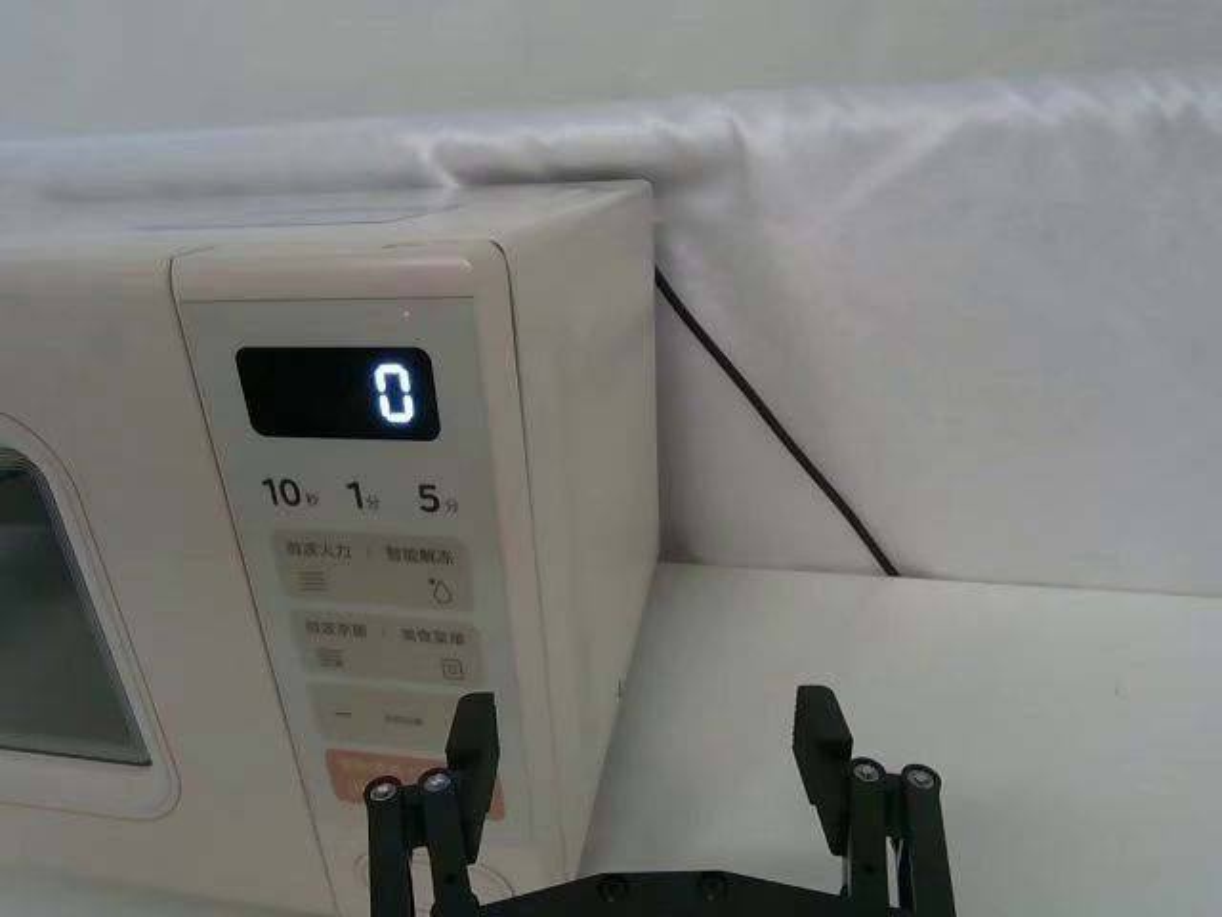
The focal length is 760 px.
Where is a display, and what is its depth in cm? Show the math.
Pixel: (312, 392)
Opposite edges: (337, 348), (337, 438)
Apparent size = 438 - 348 = 90 px
Physical size ≈ 2.3 cm
Depth = focal length · physical size / apparent size = 760 · 2.3 / 90 = 19.4 cm
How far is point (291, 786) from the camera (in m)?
0.25
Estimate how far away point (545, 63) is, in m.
0.52
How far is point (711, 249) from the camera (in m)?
0.43
